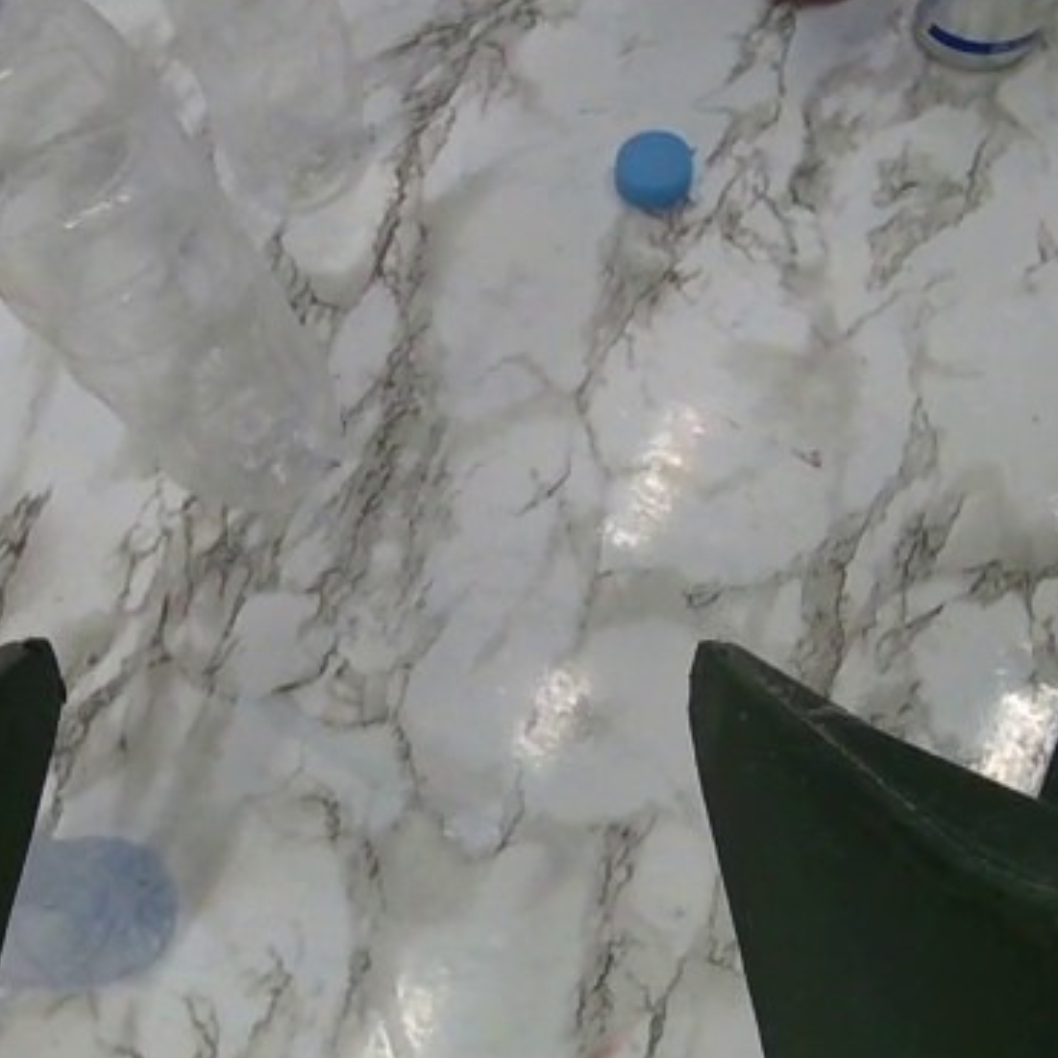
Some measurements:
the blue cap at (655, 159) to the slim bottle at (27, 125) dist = 298 mm.
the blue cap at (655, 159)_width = 32 mm.
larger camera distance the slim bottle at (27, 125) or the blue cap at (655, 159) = The blue cap.
